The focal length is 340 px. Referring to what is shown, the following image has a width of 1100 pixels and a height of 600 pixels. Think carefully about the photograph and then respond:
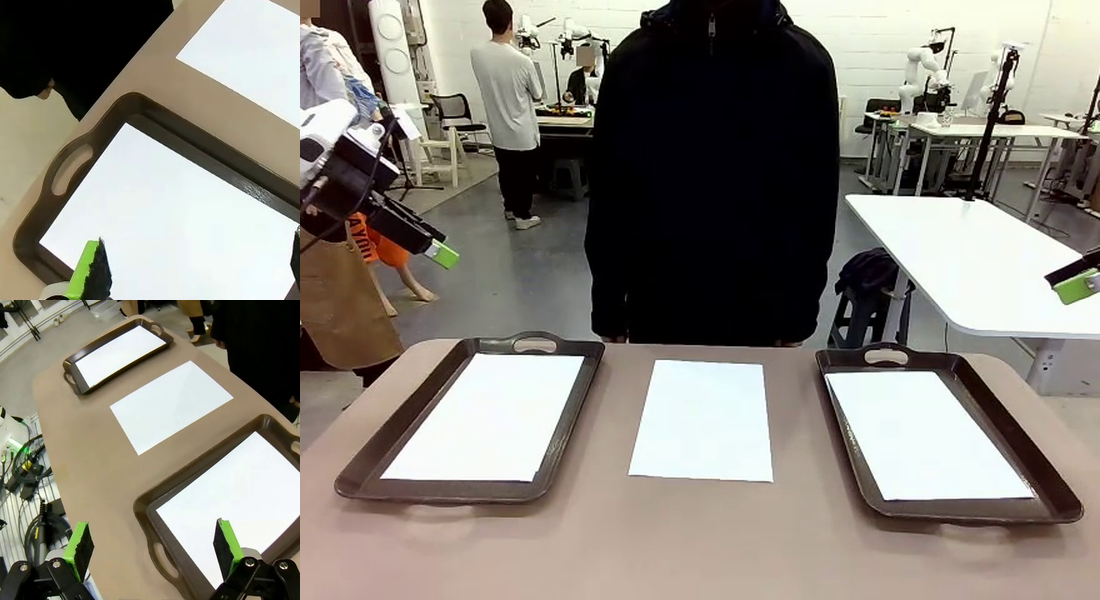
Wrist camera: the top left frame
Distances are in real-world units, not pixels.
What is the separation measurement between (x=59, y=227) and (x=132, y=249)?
0.107 metres

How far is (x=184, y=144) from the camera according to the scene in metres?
0.471

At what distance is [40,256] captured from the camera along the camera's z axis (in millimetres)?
437

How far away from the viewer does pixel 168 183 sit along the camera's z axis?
0.456 metres

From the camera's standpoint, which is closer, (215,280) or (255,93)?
(215,280)

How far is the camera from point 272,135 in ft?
1.536

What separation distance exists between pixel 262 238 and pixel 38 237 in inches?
11.93

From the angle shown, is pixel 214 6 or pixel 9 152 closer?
pixel 214 6

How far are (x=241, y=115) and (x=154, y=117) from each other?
12.8 centimetres

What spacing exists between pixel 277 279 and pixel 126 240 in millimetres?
204

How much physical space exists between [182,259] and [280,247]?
0.429 ft

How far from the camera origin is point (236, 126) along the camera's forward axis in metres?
0.479

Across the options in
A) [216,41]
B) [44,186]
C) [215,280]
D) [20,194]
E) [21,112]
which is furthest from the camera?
[21,112]

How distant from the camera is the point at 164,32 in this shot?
54.8 centimetres

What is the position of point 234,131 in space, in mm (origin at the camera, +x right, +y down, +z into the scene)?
(121, -27, 476)

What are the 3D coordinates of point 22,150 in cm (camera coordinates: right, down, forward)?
(-58.4, 0.3, 147.9)

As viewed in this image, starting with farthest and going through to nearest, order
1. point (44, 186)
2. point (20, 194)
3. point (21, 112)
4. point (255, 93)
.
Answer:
point (21, 112) → point (20, 194) → point (255, 93) → point (44, 186)

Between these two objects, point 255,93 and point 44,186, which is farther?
point 255,93

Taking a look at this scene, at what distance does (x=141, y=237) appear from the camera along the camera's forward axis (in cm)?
43.5

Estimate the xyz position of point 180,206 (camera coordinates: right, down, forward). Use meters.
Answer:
(0.039, 0.075, 0.444)

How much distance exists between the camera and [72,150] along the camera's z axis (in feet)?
1.521

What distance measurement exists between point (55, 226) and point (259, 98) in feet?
1.154

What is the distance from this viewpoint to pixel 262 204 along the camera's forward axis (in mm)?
432
